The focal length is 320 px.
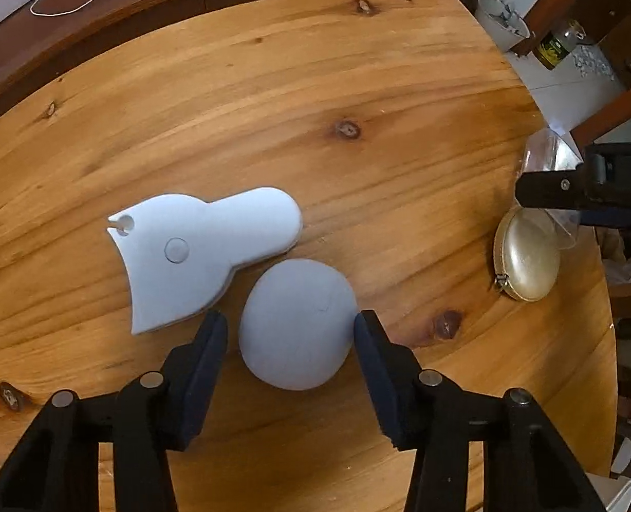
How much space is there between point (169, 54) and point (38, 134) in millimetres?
100

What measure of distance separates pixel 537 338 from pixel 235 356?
17.6 centimetres

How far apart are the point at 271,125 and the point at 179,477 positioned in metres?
0.189

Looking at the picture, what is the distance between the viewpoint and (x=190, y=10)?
1.840ft

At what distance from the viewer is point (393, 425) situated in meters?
0.067

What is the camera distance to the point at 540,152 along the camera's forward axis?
0.503 feet

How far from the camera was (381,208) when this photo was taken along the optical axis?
0.152 metres

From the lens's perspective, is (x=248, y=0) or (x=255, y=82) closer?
(x=255, y=82)

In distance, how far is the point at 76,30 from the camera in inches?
16.70

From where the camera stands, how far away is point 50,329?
4.70 inches

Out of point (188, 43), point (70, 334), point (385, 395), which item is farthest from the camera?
point (188, 43)

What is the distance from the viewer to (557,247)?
0.147 meters

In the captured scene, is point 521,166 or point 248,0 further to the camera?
point 248,0

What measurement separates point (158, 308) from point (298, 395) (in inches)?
2.87

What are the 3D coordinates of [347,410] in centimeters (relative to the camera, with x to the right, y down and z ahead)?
(1.6, 7.4, 13.7)

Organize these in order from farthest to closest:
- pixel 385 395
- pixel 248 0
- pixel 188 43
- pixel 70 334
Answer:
pixel 248 0 → pixel 188 43 → pixel 70 334 → pixel 385 395

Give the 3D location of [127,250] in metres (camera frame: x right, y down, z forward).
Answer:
(-0.078, -0.001, 0.114)

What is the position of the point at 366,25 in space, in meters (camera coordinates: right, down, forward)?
(0.038, -0.152, 0.168)

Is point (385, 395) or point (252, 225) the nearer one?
point (385, 395)

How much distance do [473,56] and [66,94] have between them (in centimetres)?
28.7

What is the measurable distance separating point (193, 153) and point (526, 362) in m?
0.224

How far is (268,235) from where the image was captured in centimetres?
12.5

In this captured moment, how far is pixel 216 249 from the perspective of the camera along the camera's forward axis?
120mm
